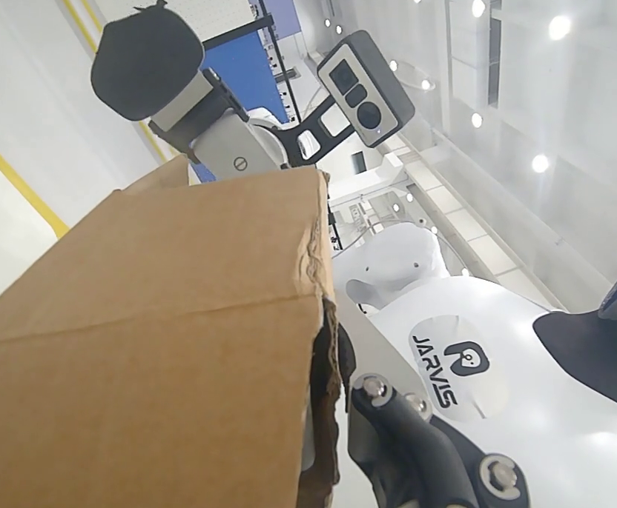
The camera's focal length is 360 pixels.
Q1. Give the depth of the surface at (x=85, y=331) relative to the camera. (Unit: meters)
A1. I'd estimate 0.08 metres.

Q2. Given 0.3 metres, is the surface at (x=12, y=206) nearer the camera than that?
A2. No

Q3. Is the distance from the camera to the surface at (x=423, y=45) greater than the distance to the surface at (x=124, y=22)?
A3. Yes

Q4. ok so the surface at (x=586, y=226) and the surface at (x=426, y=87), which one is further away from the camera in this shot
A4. The surface at (x=426, y=87).

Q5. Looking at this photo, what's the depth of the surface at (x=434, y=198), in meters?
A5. 7.17 metres or so.

